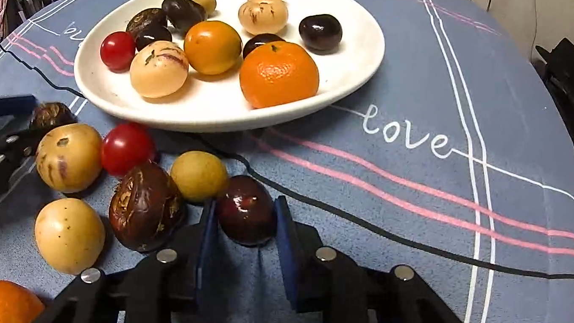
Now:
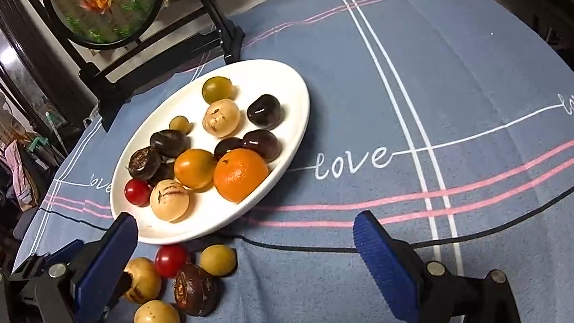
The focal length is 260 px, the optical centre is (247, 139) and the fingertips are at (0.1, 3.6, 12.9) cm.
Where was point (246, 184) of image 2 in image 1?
[284, 90]
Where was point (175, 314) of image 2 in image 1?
[101, 236]
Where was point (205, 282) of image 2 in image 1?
[170, 202]
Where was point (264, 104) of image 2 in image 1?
[325, 24]
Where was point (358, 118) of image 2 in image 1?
[421, 95]
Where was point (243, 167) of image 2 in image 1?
[293, 66]
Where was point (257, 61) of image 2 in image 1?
out of view
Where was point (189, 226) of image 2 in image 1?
[171, 112]
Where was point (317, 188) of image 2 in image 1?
[363, 140]
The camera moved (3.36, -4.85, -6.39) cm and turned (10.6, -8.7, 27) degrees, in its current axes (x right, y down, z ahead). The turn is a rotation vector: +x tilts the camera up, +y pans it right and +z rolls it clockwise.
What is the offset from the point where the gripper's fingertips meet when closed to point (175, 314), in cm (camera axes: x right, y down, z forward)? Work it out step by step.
Match in image 1: (101, 236)
Lens distortion: too large to triangulate
Depth by eye ≈ 16.1 cm
Right of the camera ≈ -5.5 cm
Down from the camera ≈ 13.4 cm
Offset = (right, down, depth) - fingertips = (-5.5, 13.4, 16.1) - (0.1, 3.6, 12.9) = (-5.6, 9.8, 3.2) cm
Would the fingertips close on that exact spot? no
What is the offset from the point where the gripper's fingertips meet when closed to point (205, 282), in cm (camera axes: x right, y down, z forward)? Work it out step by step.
Match in image 1: (170, 202)
Lens distortion: too large to triangulate
Depth by eye ≈ 16.6 cm
Right of the camera ≈ -3.1 cm
Down from the camera ≈ 10.2 cm
Offset = (right, down, depth) - fingertips = (-3.1, 10.2, 16.6) - (0.1, 3.6, 12.9) = (-3.2, 6.6, 3.7) cm
Would the fingertips close on that exact spot? no
